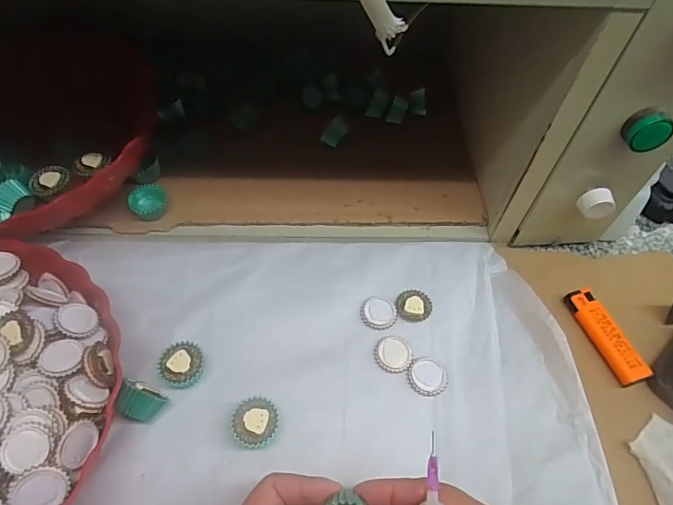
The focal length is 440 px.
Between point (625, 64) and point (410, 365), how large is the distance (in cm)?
24.3

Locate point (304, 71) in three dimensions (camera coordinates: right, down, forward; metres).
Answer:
(-0.036, -0.206, 0.503)

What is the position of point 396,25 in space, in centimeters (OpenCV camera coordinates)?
(3.1, -11.7, 22.8)

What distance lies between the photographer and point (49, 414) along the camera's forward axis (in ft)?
0.878

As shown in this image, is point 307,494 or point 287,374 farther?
point 287,374

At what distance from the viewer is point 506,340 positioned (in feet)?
1.127

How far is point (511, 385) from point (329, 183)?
0.242 meters

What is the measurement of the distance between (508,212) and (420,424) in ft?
0.626

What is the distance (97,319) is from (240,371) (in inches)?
4.36

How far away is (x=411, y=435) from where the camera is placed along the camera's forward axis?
306mm

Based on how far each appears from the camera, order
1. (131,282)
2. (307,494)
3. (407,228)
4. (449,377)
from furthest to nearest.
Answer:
1. (407,228)
2. (131,282)
3. (449,377)
4. (307,494)

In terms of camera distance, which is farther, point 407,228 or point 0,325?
point 407,228

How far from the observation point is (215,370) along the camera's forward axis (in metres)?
0.332

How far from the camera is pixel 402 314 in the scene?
358 mm

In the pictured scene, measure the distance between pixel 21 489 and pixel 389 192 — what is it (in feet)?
1.149

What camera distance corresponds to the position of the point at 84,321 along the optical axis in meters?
0.315

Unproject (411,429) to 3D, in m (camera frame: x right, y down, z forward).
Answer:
(0.053, 0.124, 0.309)

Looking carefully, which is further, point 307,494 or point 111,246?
point 111,246

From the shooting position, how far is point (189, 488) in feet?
0.937

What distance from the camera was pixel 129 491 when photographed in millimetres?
282

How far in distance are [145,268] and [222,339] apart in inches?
3.83

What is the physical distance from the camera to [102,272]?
372 mm

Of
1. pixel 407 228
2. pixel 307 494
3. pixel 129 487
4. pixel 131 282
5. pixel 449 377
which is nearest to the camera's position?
pixel 307 494
